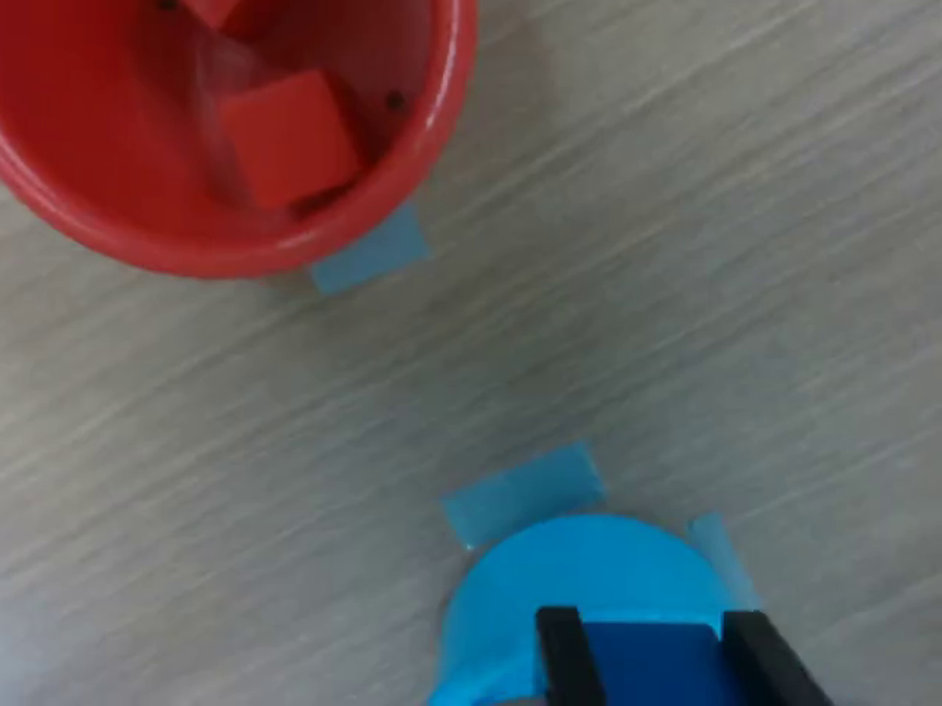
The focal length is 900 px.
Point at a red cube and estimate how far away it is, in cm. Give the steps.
Location: (289, 131)
Edges: (274, 83), (311, 196)
Size in pixels = sqrt((311 - 274)**2 + (196 - 83)**2) = 119 px
Real size ~ 2.5 cm
Depth = focal length * real size / size in pixels = 900 * 2.5 / 119 = 18.9 cm
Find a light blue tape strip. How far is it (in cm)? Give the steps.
Location: (557, 484)
Edges: (451, 523), (595, 469)
Size in pixels = sqrt((595 - 451)**2 + (523 - 469)**2) = 154 px
Real size ~ 4.3 cm
Depth = focal length * real size / size in pixels = 900 * 4.3 / 154 = 25.1 cm
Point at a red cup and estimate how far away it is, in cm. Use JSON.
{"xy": [115, 150], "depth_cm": 19.9}
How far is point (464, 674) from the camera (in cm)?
18.5
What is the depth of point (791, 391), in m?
0.245
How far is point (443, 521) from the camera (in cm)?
25.5
